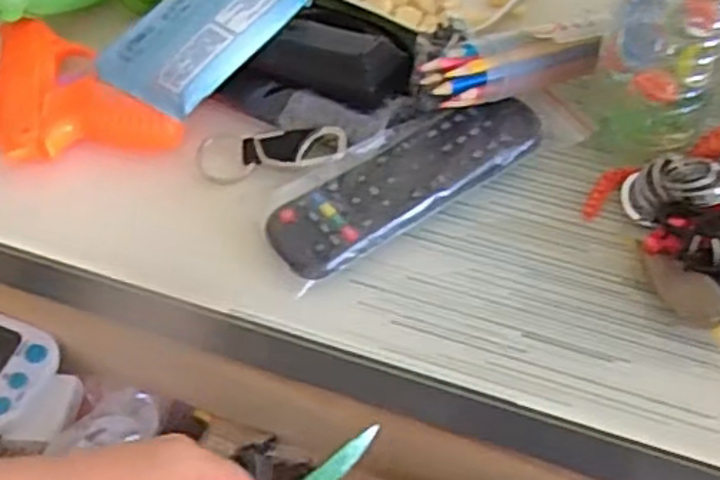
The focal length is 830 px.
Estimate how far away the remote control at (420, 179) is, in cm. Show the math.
Opposite edges: (278, 255), (526, 103)
Real size parallel to the image plane ≈ 14.4 cm
Size in the image = √((526 − 278)² + (255 − 103)²) = 291 px
Distance = focal length × real size / size in the image = 830 × 14.4 / 291 = 41.1 cm
